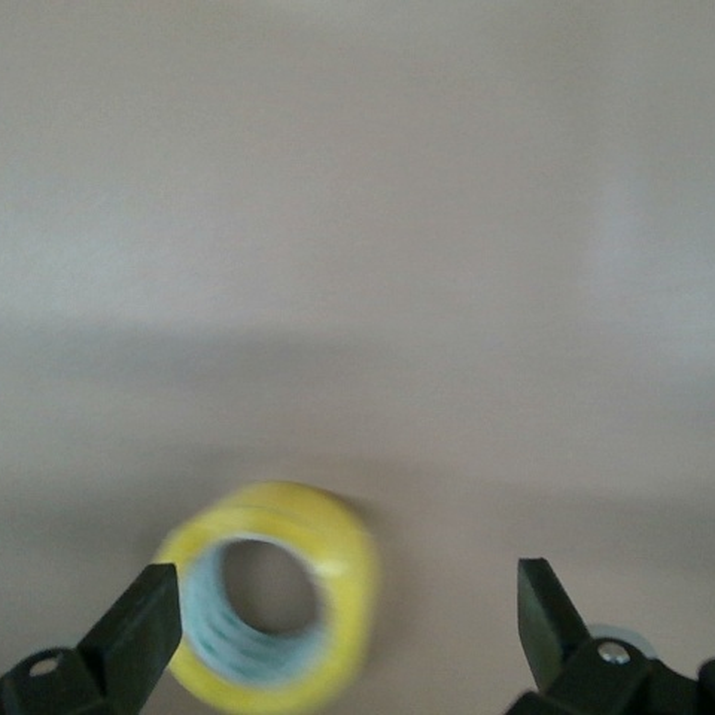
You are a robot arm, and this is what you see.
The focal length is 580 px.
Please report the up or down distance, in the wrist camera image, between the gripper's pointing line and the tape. Down: 4.4 inches
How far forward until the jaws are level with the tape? About 4.5 inches
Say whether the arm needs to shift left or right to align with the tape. Left
